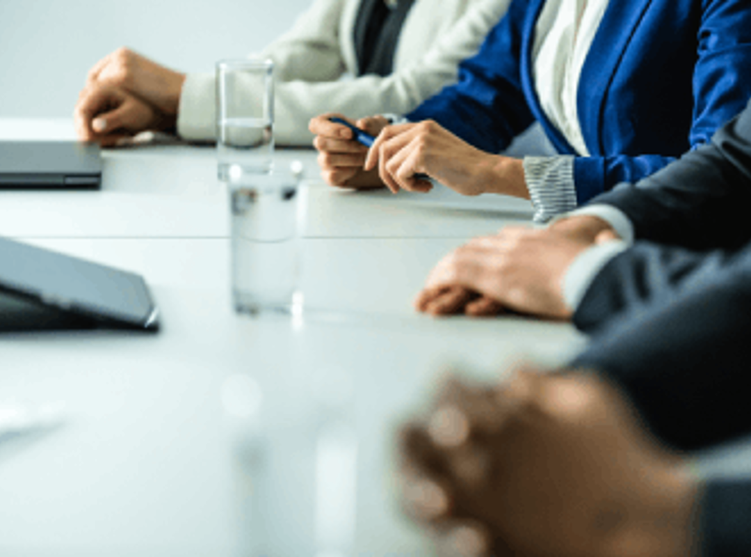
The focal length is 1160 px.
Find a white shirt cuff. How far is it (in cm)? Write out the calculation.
Pixel: (588, 270)
Edge pixels: (563, 300), (614, 239)
Span in pixels = sqrt((614 - 563)**2 + (300 - 239)**2) = 80 px
True span ~ 6.3 cm
Depth = focal length * true span / span in pixels = 1160 * 6.3 / 80 = 91.3 cm
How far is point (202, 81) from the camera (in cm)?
194.2
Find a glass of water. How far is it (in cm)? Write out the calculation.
Pixel: (265, 238)
Edge pixels: (265, 172), (265, 310)
Span in pixels = 310 - 172 = 138 px
True span ~ 11.4 cm
Depth = focal length * true span / span in pixels = 1160 * 11.4 / 138 = 95.8 cm
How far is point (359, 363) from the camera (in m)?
0.88
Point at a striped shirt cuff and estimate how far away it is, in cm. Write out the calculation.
Pixel: (550, 185)
Edge pixels: (548, 157), (552, 217)
Span in pixels = sqrt((552 - 548)**2 + (217 - 157)**2) = 60 px
True span ~ 7.1 cm
Depth = focal length * true span / span in pixels = 1160 * 7.1 / 60 = 137.3 cm
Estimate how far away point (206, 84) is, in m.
1.94
